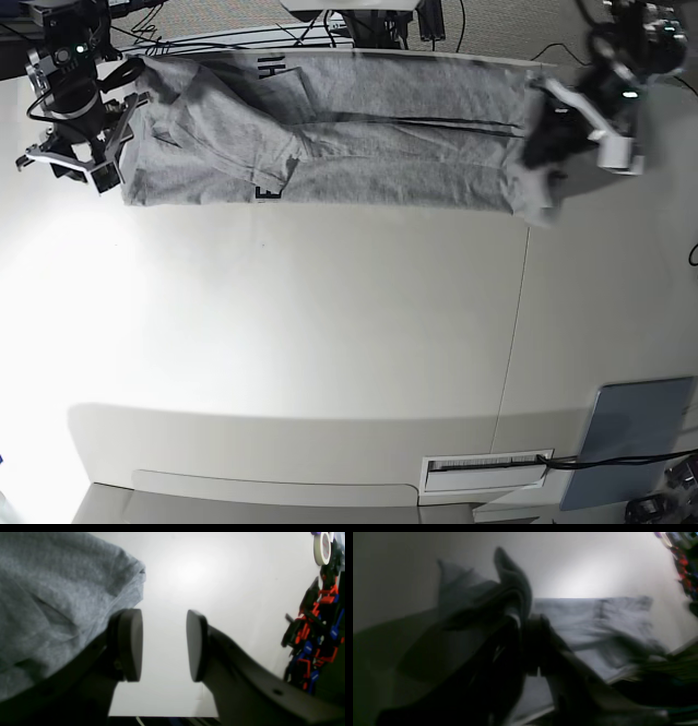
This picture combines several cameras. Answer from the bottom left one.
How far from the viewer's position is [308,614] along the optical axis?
0.52 meters

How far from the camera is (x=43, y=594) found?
16.4cm

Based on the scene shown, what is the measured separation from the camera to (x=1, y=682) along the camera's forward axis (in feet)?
0.50

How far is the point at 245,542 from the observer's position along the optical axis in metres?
0.36

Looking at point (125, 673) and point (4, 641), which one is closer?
point (125, 673)

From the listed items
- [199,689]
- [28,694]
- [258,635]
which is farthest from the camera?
[258,635]

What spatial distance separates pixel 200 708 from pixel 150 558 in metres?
0.30

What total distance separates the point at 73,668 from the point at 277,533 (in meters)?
0.53

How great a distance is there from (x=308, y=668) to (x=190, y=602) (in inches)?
19.34

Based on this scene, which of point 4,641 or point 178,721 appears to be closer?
point 4,641

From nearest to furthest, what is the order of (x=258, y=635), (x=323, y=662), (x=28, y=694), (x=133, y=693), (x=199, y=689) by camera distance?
(x=28, y=694) < (x=133, y=693) < (x=199, y=689) < (x=258, y=635) < (x=323, y=662)

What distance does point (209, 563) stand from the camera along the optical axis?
30.7cm

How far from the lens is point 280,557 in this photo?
45.3 centimetres

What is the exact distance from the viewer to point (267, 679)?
61mm

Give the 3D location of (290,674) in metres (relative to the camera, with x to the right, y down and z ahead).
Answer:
(0.381, 0.147, 0.552)

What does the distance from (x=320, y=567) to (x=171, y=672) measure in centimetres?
68.8

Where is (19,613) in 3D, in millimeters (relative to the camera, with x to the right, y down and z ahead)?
(-149, -15, 155)

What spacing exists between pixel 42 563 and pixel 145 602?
0.12 m

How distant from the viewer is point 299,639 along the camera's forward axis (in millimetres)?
509

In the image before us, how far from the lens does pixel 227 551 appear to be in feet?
1.09

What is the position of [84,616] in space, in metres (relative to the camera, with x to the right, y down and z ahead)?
(-0.103, -0.015, 0.192)

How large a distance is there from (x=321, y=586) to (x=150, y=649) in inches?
26.80

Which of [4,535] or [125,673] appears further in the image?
[4,535]
